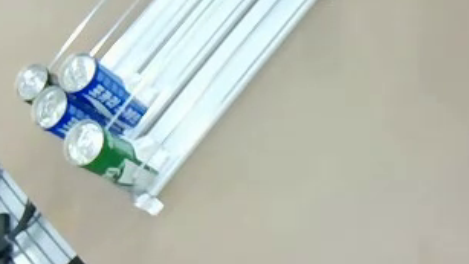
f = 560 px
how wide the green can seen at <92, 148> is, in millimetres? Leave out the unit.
46
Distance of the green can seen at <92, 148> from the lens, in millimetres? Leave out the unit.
582
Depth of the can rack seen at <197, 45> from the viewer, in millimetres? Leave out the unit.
749
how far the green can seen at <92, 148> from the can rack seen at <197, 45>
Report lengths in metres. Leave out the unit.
0.23
